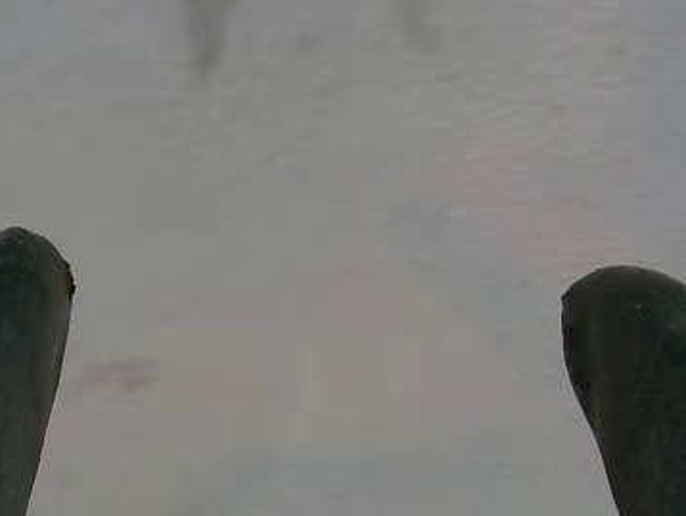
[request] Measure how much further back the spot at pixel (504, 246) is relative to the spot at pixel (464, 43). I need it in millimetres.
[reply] 44
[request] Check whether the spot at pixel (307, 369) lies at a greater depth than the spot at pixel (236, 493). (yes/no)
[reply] No
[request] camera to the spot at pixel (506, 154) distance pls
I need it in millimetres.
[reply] 228
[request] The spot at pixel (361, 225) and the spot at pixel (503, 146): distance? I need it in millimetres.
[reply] 49
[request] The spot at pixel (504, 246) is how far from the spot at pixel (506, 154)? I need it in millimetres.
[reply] 34
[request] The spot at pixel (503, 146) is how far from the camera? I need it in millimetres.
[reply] 227
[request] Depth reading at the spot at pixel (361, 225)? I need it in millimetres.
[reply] 245
